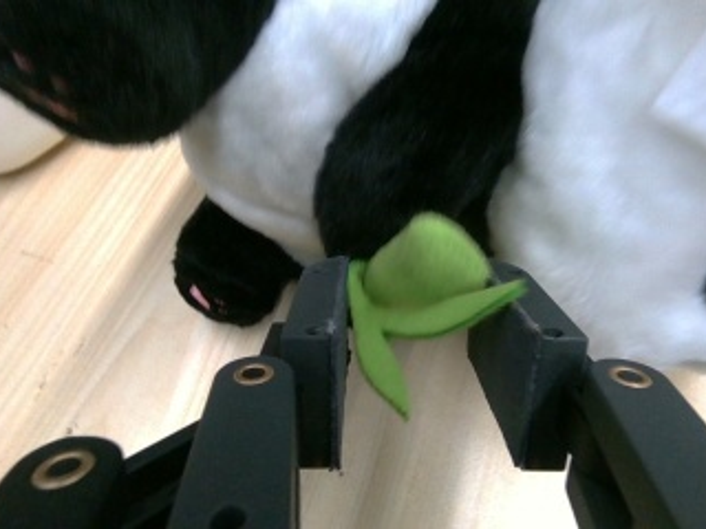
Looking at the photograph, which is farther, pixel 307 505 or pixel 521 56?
pixel 307 505

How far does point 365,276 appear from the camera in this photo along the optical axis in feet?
0.330

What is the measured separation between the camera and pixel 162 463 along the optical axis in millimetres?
64

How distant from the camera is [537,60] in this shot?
102 mm

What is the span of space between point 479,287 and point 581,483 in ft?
0.115

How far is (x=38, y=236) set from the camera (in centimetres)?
23.7

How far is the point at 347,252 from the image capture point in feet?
0.419

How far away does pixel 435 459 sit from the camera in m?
0.174

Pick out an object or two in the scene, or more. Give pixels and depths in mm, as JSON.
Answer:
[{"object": "green felt leaf", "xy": [420, 270], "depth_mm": 86}]

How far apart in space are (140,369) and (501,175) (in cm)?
16.5

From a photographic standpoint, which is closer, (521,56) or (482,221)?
(521,56)

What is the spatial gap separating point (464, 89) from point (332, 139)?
0.111ft

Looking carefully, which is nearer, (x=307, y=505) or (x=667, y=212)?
(x=667, y=212)

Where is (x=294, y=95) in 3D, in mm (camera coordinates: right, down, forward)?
(-14, -41, 117)

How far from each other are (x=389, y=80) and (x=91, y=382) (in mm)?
174

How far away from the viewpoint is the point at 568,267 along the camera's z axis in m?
0.115

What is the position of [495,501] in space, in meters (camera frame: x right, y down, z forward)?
(0.050, 0.083, 0.165)

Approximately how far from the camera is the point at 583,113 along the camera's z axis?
100 mm
